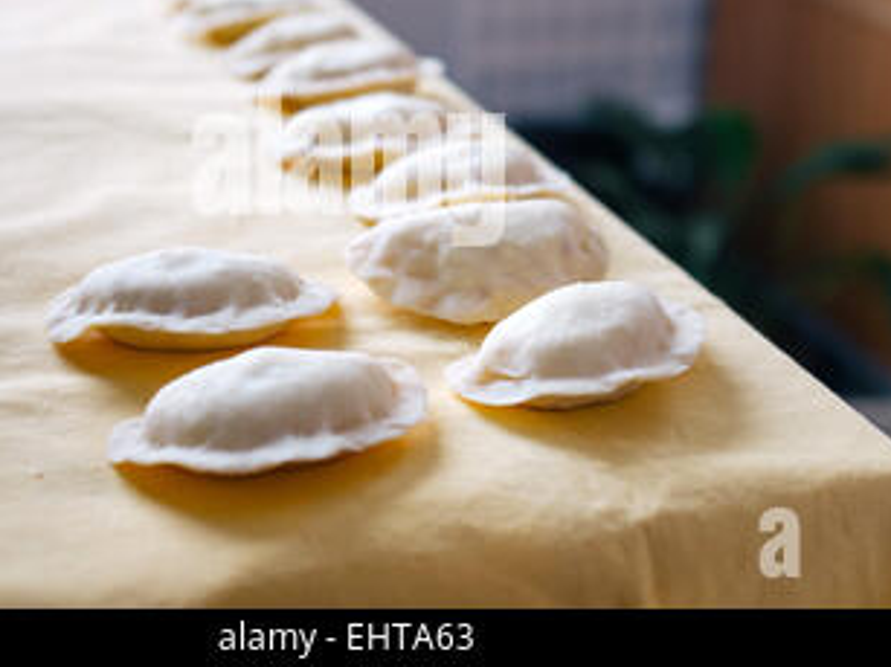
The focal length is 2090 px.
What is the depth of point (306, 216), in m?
0.775
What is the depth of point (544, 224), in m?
0.715
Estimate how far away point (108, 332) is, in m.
0.690
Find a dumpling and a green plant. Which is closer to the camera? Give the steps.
Dumpling: at (274, 413), depth ≈ 63.8 cm
Green plant: at (747, 213), depth ≈ 154.4 cm
Depths: 63.8 < 154.4
Closer to the camera: dumpling
